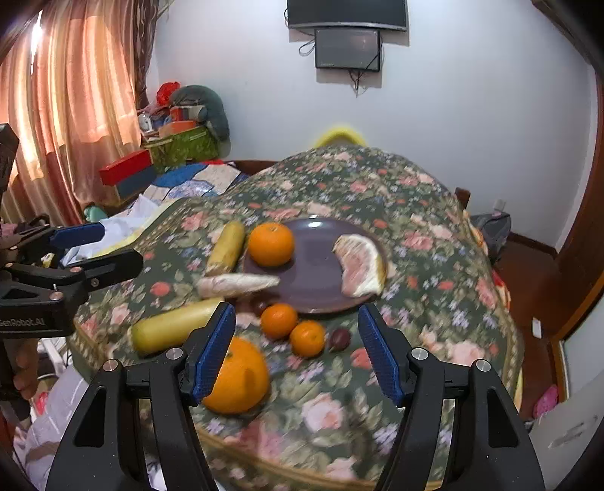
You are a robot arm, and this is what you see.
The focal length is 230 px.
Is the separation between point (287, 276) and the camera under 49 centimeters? yes
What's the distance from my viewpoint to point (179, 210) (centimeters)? 48.0 centimeters
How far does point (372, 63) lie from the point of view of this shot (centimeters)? 96.3 centimeters
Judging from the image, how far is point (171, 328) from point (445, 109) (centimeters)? 163.6 centimeters
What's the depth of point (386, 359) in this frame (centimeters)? 7.1 centimeters
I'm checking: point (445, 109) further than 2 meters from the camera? no
